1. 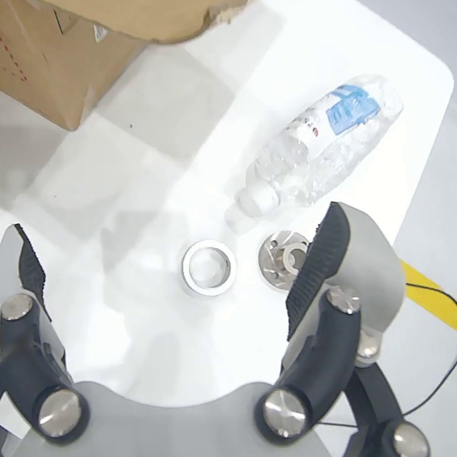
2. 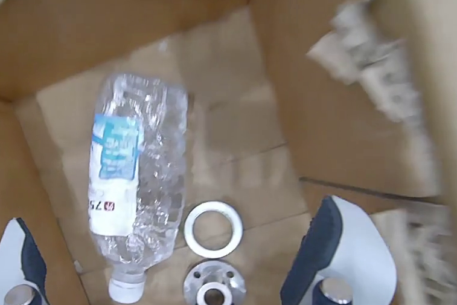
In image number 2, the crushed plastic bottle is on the left.
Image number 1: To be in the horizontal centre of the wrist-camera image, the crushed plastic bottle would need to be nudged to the left.
